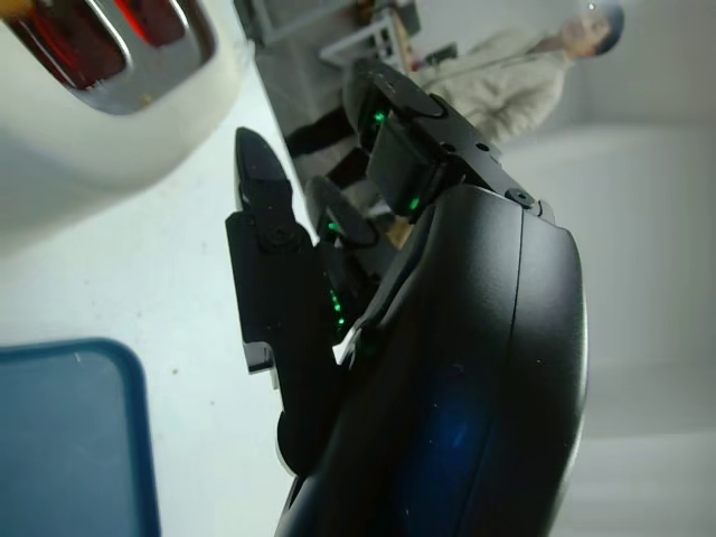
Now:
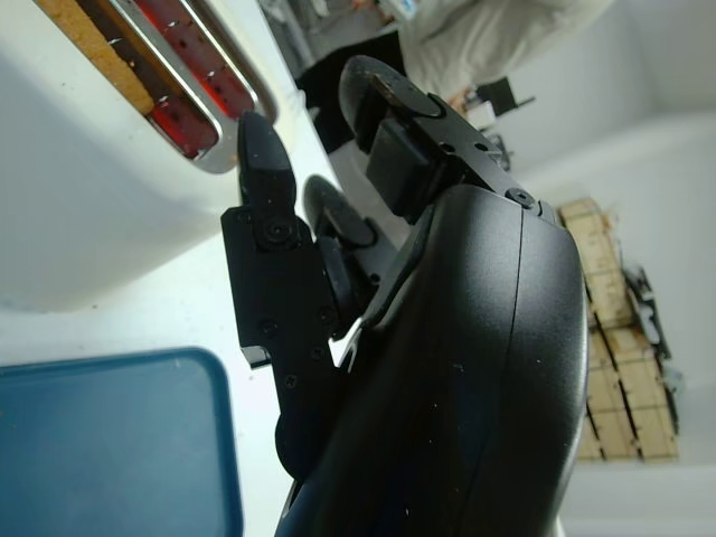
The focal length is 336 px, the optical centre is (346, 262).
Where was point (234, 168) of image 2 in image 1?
[145, 110]
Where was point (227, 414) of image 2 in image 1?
[143, 416]
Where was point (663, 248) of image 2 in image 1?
[582, 247]
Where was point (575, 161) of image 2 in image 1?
[515, 160]
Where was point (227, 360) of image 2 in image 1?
[144, 354]
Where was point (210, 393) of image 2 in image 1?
[123, 392]
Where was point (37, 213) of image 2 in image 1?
out of view
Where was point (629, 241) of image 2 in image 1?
hidden
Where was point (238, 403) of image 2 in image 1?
[159, 401]
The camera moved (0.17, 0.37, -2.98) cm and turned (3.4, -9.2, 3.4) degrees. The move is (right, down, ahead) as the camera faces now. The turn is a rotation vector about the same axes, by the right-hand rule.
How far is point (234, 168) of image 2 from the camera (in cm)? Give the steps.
Same point in image 1: (145, 110)
Lens distortion: small
Without the rotation = (145, 110) rotated by (-3.4, 9.2, -3.4) degrees = (209, 153)
Shift in x = 209 - 234 = -25 px
Pixels from centre = 209 - 346 = -137 px
Depth = (focal length × move right - pixels from centre × move ahead) / shift = (336 × 0.17 - (-137) × (-2.98)) / (-25) = (57.12 - 408.26) / (-25) = -351.14 / (-25) = 14.0 cm
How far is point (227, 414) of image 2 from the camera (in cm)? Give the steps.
Same point in image 1: (143, 416)
Lens distortion: small
Without the rotation = (143, 416) rotated by (-3.4, 9.2, -3.4) degrees = (215, 438)
Shift in y = 438 - 414 = 24 px
Pixels from centre = 438 - 262 = 176 px
Depth = (focal length × move down - pixels from centre × move ahead) / shift = (336 × 0.37 - 176 × (-2.98)) / 24 = (124.32 - (-524.48)) / 24 = 648.8 / 24 = 27.0 cm
